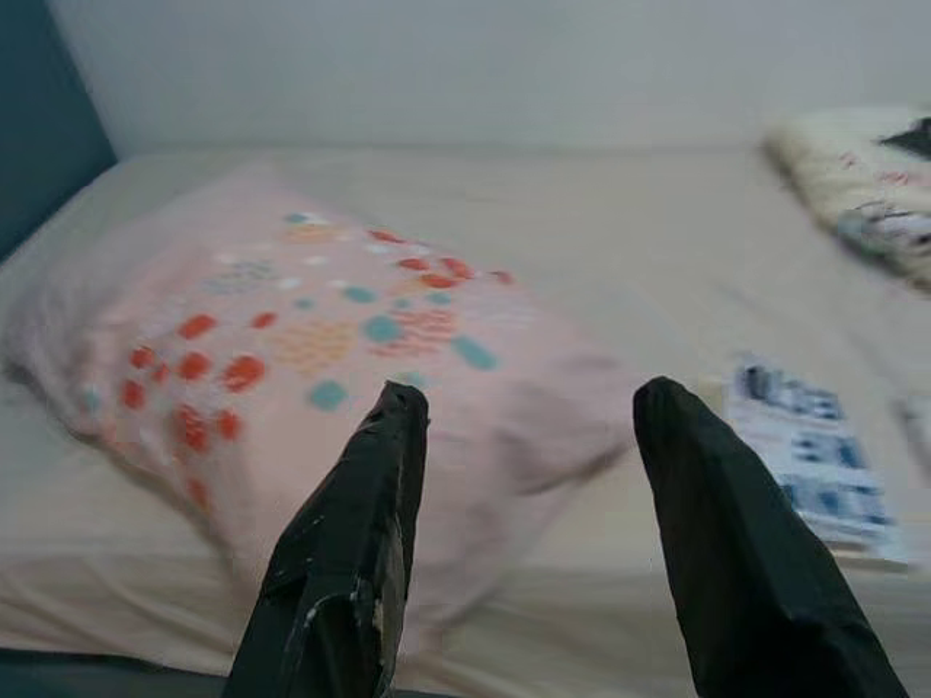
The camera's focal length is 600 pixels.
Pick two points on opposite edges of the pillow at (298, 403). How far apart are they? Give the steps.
True size ≈ 31.9 cm
Edge pixels: (200, 511), (439, 250)
Size in pixels = √((439 − 200)² + (511 − 250)²) = 354 px
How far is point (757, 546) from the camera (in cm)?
6.6
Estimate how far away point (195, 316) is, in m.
0.506
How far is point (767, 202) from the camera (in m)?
0.952
